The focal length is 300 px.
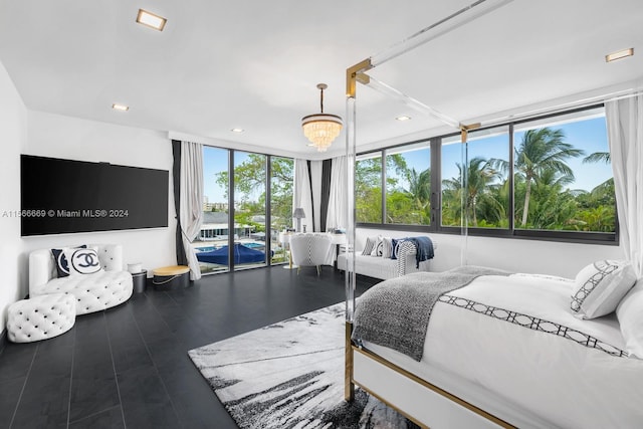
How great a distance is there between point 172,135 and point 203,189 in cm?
100

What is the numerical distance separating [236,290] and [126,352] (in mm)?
1852

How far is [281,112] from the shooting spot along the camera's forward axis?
381 cm

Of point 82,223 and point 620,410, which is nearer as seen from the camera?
point 620,410

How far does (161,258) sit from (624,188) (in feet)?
19.4

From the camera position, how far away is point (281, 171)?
252 inches

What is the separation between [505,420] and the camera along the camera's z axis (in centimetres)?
125

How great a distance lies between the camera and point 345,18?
6.38 ft

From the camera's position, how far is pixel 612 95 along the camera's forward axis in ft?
8.26

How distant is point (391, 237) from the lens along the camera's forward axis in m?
5.17

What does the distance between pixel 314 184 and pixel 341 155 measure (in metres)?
1.03

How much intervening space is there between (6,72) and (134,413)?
10.3 ft

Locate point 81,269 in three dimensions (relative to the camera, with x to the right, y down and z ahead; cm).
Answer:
(-294, 68, 362)

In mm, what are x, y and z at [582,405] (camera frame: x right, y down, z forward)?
(908, 665, 1027)

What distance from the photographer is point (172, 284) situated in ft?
14.3

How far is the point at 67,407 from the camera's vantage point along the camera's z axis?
1804mm

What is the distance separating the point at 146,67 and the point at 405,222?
430 cm

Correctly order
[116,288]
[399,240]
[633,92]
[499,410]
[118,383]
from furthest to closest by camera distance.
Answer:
1. [399,240]
2. [116,288]
3. [633,92]
4. [118,383]
5. [499,410]

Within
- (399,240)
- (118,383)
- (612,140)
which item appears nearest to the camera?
(118,383)

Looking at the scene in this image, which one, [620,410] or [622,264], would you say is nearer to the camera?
[620,410]

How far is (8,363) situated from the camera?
2.30 m

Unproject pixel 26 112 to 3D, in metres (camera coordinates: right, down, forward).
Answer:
(-3.64, -1.26, 3.64)

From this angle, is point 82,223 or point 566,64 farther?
point 82,223
